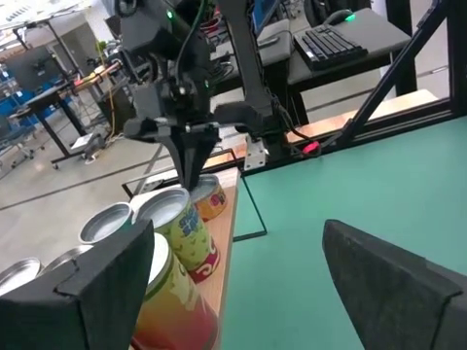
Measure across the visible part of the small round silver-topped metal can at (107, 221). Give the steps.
Actual size ≈ 6.4 cm
Opposite edges: (79, 235), (132, 210)
Size in pixels = √((132 − 79)² + (235 − 210)²) = 59 px
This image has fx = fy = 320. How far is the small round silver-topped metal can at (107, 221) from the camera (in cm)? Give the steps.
Distance from the camera = focal length × actual size ÷ size in pixels = 320 × 6.4 ÷ 59 = 34.7 cm
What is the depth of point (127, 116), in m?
4.544
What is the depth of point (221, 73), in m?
1.022
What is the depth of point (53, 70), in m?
3.935
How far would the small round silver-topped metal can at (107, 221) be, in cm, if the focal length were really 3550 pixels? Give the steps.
Distance from the camera = focal length × actual size ÷ size in pixels = 3550 × 6.4 ÷ 59 = 385.1 cm
